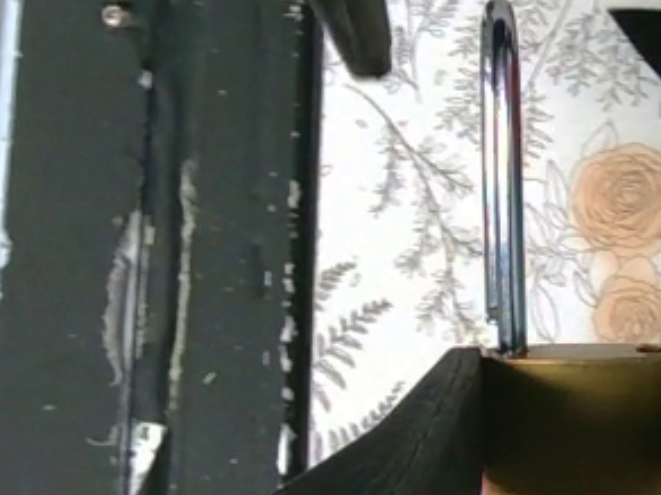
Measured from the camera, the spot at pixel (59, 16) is 16.8 in away.
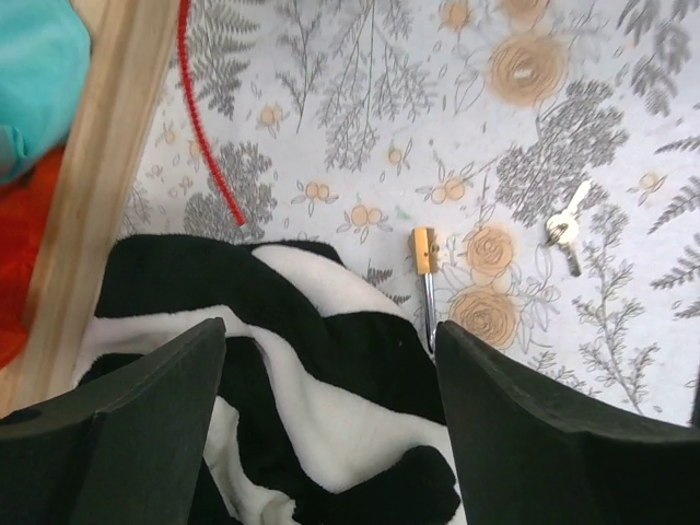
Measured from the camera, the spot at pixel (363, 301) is 10.4 in away.
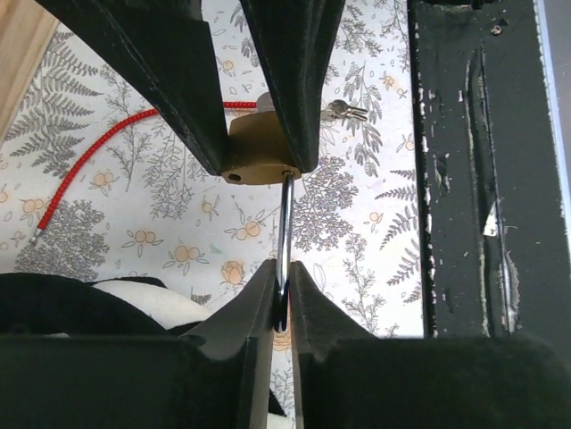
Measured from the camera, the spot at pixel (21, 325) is 8.7 in away.
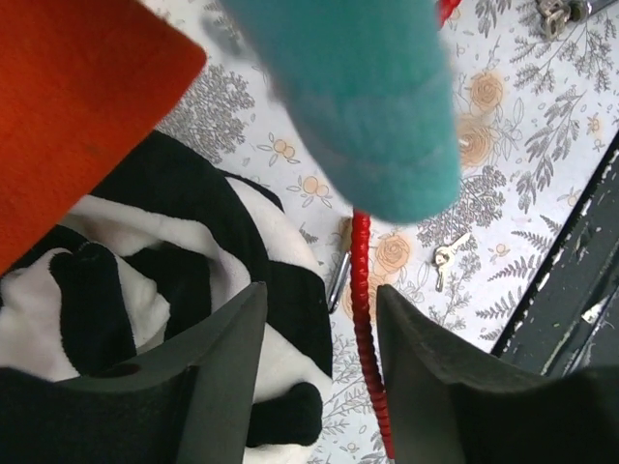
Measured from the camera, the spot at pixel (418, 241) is 12.8 in away.
